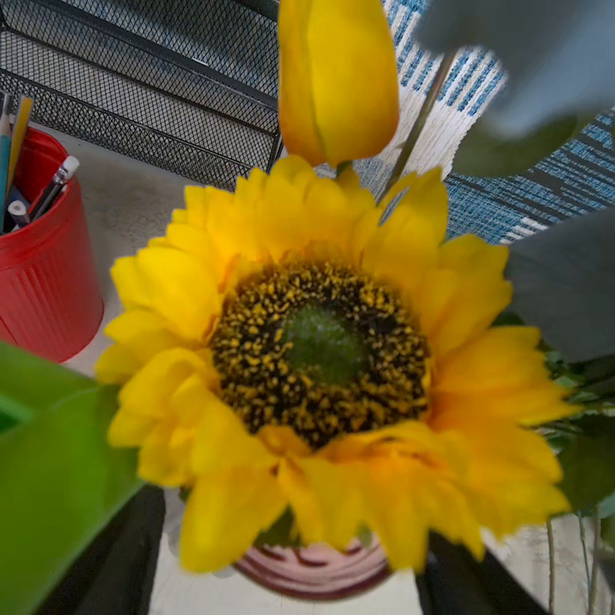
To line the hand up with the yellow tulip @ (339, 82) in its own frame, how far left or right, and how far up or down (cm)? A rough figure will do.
Go 1 centimeter right and 9 centimeters up.

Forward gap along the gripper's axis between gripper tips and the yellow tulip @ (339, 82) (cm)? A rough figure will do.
Roughly 3 centimeters.

